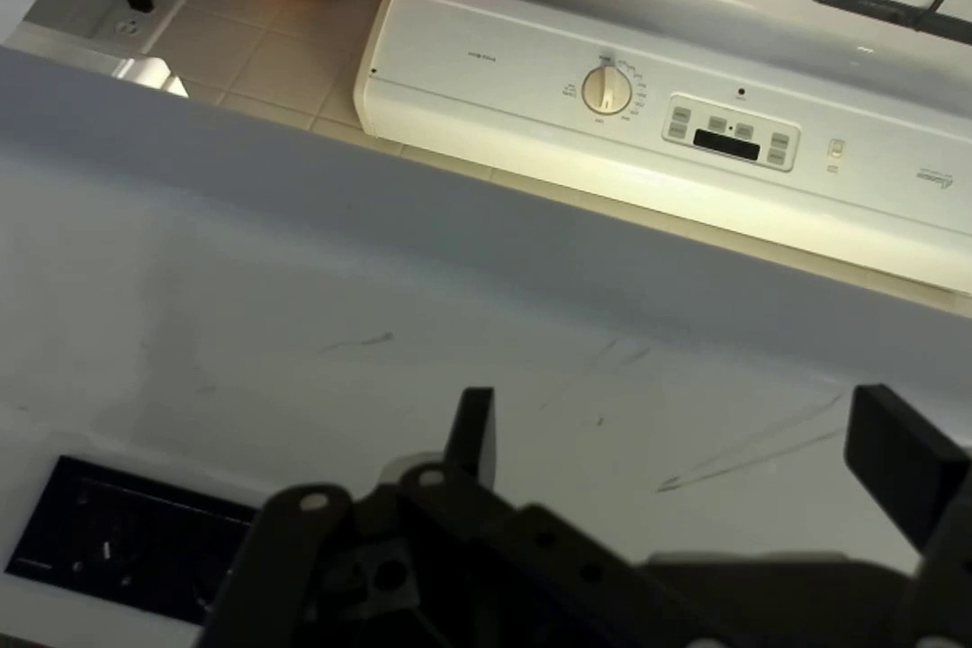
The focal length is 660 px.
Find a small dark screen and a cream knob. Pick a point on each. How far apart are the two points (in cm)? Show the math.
Small dark screen: at (724, 145), depth: about 72.5 cm
Cream knob: at (607, 89), depth: about 72.5 cm
Difference in the image plane: about 14.2 cm
Depth difference = 72.5 - 72.5 = 0.0 cm
Distance = sqrt(difference in the image plane^2 + depth difference^2) = sqrt(14.2^2 + 0.0^2) = 14.2 cm
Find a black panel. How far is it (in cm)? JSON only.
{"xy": [132, 539], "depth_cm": 28.2}
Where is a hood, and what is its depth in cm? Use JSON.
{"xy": [286, 289], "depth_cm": 20.1}
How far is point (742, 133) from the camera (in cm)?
72.6
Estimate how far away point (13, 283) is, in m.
0.226
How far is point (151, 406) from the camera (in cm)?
26.6
